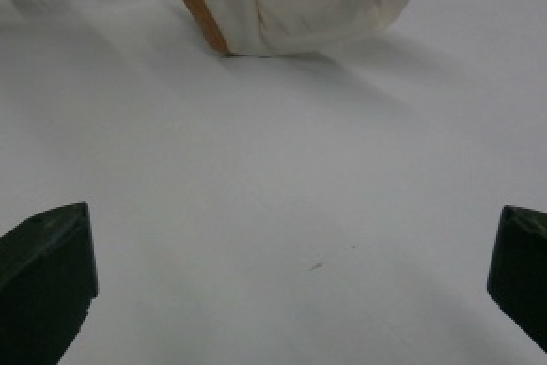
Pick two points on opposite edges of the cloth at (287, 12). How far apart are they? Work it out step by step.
Physical span ~ 12.8 cm
Endpoints: (192, 12), (399, 12)
Apparent span = 399 - 192 = 207 px
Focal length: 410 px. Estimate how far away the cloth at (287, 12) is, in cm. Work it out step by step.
Depth = focal length * physical span / apparent span = 410 * 12.8 / 207 = 25.4 cm
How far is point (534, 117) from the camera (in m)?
0.237
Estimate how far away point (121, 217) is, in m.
0.191
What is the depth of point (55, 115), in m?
0.248
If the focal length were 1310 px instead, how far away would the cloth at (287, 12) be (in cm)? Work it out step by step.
Depth = focal length * physical span / apparent span = 1310 * 12.8 / 207 = 81.0 cm
